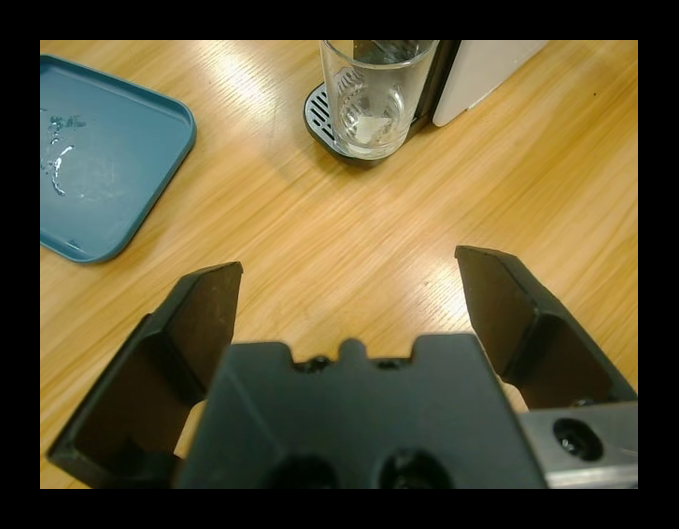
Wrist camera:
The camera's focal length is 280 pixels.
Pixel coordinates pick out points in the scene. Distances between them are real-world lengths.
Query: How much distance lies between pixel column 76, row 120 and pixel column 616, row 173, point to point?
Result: 52.6 cm
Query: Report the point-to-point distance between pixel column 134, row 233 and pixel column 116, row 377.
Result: 22.9 cm
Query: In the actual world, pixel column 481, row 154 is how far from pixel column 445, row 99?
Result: 6.4 cm
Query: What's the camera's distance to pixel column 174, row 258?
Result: 23.7 cm
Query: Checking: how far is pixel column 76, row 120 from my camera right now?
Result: 26.2 cm
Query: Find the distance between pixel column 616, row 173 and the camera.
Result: 25.7 cm
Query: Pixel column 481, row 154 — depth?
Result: 26.0 cm
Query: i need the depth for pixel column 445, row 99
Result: 22.5 cm
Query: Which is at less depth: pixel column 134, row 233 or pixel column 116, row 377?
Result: pixel column 116, row 377
